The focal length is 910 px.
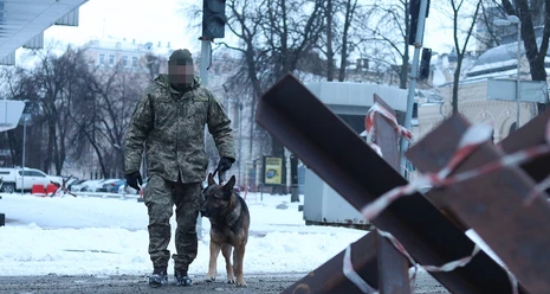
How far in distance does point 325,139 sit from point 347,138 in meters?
0.08

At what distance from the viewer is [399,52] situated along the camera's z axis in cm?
4208

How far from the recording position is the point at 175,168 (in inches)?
306

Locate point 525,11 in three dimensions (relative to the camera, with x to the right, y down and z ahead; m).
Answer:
(8.62, -4.66, 31.21)

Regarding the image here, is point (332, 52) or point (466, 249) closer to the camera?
point (466, 249)

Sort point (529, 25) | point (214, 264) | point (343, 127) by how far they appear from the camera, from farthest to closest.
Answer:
point (529, 25) > point (214, 264) > point (343, 127)

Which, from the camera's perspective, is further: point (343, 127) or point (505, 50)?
point (505, 50)

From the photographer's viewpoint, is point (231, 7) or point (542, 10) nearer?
point (542, 10)

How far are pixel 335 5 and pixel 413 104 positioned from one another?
19841mm

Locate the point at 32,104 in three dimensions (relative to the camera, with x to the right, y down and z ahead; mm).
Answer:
(-18873, -3269, 70560)

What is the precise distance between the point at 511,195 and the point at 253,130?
5283cm

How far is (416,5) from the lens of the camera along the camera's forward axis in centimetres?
1949

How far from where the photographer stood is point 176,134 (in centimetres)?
784

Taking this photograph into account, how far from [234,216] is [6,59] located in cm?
2914

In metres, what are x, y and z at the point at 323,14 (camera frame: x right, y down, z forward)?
(2.13, -5.79, 39.84)

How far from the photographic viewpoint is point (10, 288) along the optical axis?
7420 mm

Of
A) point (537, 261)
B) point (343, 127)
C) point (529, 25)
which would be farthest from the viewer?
point (529, 25)

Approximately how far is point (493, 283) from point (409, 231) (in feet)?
1.13

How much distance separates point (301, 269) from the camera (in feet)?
32.2

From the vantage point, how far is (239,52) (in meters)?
43.7

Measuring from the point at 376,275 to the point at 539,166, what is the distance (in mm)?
1160

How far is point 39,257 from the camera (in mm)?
10391

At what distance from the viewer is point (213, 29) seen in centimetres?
1303
